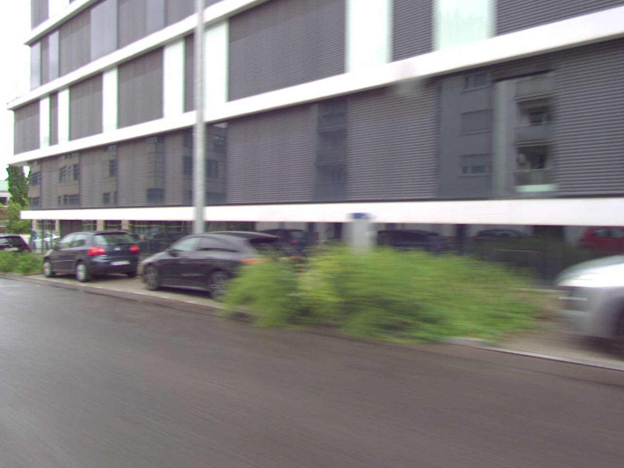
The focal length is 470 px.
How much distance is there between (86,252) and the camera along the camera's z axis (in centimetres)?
1352

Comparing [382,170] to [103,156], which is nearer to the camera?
[382,170]

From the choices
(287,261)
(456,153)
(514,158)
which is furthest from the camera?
(456,153)

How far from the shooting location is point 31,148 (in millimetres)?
29000

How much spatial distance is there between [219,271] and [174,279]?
1.58m

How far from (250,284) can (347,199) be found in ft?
20.0

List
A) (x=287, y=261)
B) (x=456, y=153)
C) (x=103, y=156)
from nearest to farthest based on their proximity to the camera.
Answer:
(x=287, y=261) < (x=456, y=153) < (x=103, y=156)

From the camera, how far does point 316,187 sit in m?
14.3

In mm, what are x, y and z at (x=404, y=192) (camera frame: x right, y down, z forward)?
(2427, -1045, 12404)

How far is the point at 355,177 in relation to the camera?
1337cm

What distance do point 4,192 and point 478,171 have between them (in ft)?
280

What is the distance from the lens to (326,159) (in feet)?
46.0

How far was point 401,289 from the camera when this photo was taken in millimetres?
6537

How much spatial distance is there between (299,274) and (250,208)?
789 centimetres

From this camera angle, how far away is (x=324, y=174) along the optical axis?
14.1m

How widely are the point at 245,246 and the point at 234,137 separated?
8208 mm

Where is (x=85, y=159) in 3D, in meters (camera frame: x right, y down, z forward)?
(-11.92, -3.82, 24.21)

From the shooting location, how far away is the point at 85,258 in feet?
44.1

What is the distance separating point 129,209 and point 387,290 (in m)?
17.5

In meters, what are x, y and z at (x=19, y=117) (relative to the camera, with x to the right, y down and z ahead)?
(-19.33, -7.48, 30.28)

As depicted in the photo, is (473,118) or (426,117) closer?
(473,118)

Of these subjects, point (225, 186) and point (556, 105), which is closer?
point (556, 105)

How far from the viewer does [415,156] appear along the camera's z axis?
39.9 ft
